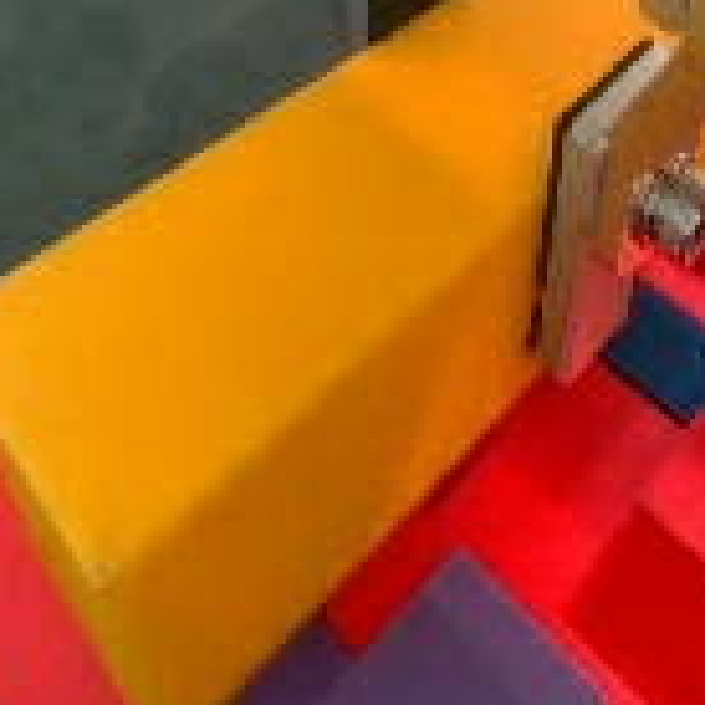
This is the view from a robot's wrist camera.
Query: Now determine: point x=702, y=559 or point x=7, y=94, which is farther from the camera? Format: JSON
Result: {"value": "point x=7, y=94"}
Query: Q: distance between point x=584, y=569 and point x=130, y=155, in cm? Format: JSON
Result: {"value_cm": 24}
Query: does point x=130, y=155 exceed 66 cm in distance from the camera
Format: JSON
Result: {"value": false}
Query: Point x=12, y=33 vs point x=365, y=508: is the first one nearer the camera? Format: JSON
Result: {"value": false}
Query: Estimate how far from the lens point x=17, y=595 is. Measure in cm. Format: JSON
Result: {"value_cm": 19}
Query: How far does the camera sit from point x=584, y=569, in cm? Format: JSON
Result: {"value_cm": 19}
